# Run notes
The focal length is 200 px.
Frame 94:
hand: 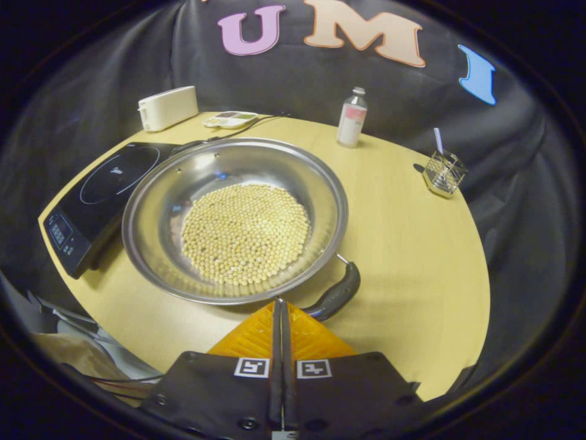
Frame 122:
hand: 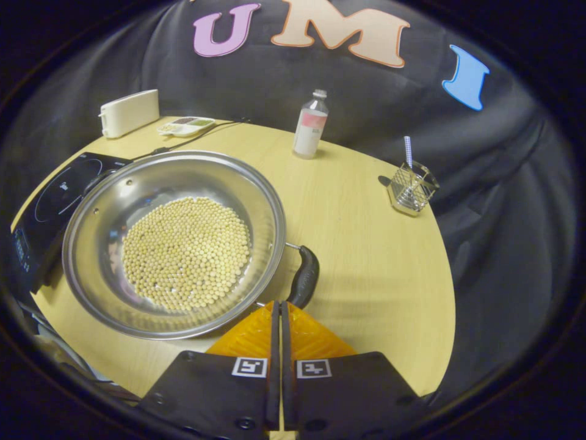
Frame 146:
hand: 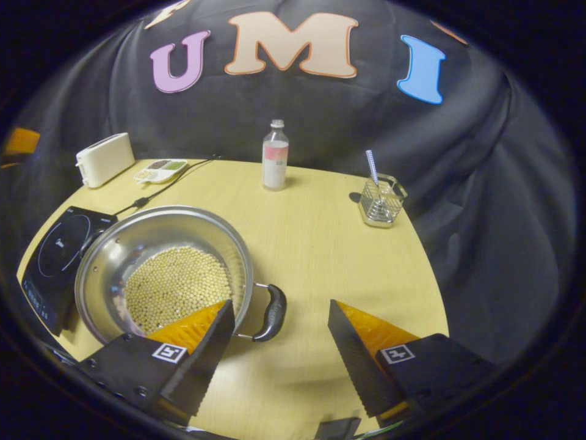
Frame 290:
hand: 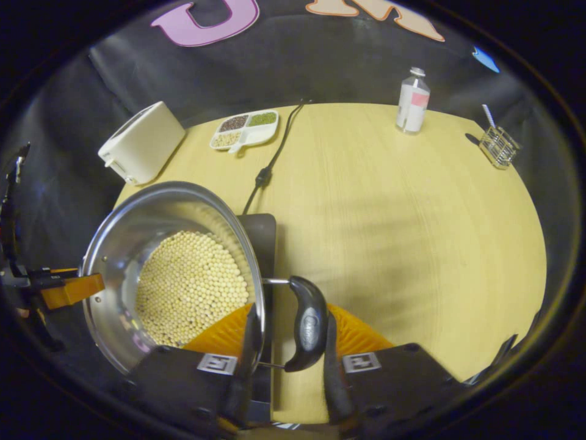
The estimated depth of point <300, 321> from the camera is 11 cm.
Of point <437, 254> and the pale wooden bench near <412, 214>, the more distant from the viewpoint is the pale wooden bench near <412, 214>.
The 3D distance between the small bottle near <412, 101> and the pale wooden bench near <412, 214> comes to 26 cm.
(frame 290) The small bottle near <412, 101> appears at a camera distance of 27 cm.
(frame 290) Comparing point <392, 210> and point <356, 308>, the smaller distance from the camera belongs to point <356, 308>.
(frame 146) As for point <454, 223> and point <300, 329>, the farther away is point <454, 223>.
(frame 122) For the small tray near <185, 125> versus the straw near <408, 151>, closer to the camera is the straw.
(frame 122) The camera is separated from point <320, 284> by 24 cm.
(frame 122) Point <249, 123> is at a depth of 60 cm.
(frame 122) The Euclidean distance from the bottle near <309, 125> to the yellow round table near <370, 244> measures 31 cm.
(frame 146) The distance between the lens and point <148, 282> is 23 cm.
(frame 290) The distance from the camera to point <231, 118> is 44 cm.
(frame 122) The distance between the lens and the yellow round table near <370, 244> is 31 cm.
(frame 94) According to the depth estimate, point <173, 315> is 17 cm from the camera.
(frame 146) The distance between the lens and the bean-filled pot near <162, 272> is 25 cm.
